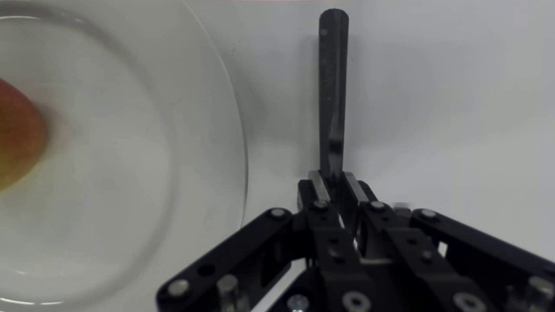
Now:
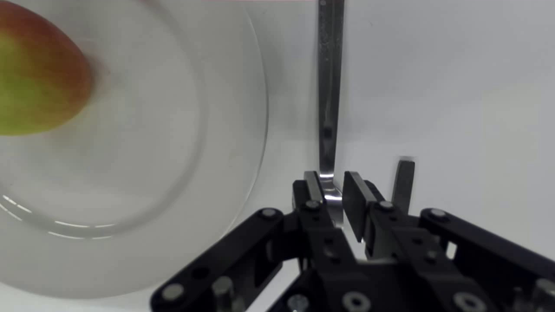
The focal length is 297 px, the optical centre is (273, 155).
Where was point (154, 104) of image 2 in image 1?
[119, 156]
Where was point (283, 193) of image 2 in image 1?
hidden
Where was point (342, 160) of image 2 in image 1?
hidden
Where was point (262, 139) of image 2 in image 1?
[243, 193]
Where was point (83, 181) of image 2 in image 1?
[39, 247]
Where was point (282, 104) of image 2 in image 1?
[265, 149]
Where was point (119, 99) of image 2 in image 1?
[78, 152]
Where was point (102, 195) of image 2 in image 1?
[62, 263]
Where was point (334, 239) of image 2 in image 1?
on the gripper
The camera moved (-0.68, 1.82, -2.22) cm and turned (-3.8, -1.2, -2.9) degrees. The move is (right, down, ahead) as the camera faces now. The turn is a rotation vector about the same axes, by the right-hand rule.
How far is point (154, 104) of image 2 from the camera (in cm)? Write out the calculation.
Match in image 1: (119, 156)
Lens distortion: small
Corrected for the turn = (119, 156) rotated by (3.8, 1.2, 2.9) degrees = (127, 129)
Parallax in x = 127 - 154 = -27 px
Pixels from centre = 127 - 273 = -146 px
Depth = (focal length × move right - pixels from centre × move ahead) / parallax = (297 × (-0.68) - (-146) × (-2.22)) / (-27) = (-201.96 - 324.12) / (-27) = -526.08 / (-27) = 19.5 cm
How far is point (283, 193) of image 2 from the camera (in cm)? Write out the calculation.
Match in image 1: hidden, so can't triangulate
Estimated depth ≈ 20.3 cm
